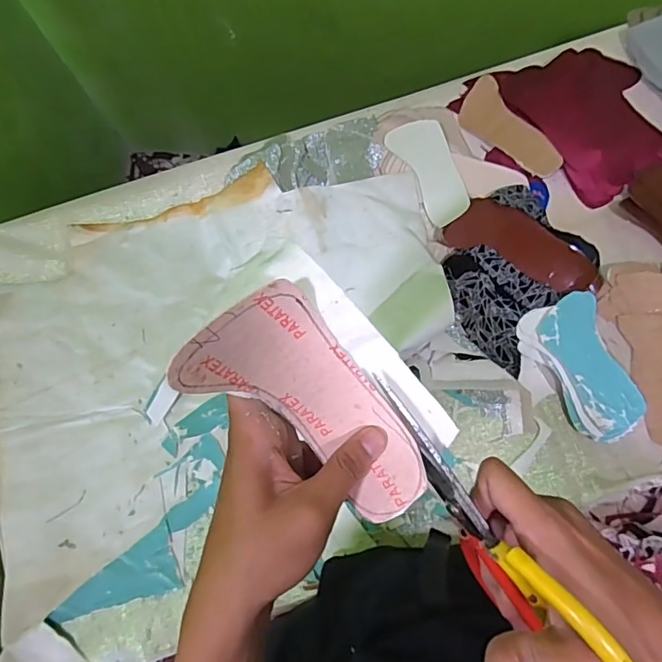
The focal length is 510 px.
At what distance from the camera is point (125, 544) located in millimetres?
620

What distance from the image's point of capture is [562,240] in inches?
25.51

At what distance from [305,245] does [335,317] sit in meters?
0.41

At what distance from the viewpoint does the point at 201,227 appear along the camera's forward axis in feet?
2.28

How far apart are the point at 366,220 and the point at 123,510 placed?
1.593ft

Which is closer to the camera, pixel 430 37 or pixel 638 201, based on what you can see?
pixel 638 201

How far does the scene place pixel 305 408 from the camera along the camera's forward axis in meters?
0.28

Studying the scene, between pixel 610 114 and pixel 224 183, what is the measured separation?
21.81 inches

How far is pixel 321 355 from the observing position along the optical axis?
27.2 cm

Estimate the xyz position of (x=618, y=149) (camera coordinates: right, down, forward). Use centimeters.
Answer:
(40.0, -25.2, 70.4)

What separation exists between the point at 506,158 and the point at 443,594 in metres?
0.56

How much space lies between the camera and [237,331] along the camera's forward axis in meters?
0.24

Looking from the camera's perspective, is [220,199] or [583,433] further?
[220,199]

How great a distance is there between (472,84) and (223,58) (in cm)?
69.0

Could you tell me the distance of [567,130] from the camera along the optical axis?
0.70 meters

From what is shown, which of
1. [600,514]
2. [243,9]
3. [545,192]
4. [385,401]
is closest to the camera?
[385,401]

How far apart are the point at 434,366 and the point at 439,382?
21 millimetres

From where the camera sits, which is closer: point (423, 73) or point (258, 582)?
point (258, 582)

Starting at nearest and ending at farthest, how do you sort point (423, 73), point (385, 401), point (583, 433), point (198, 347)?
point (198, 347), point (385, 401), point (583, 433), point (423, 73)

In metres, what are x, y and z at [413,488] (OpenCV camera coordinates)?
(0.044, 0.085, 0.273)

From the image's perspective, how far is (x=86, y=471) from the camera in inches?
25.17

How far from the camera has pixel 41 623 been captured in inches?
22.67

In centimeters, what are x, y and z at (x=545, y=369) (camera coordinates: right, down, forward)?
(27.3, 4.9, 64.5)
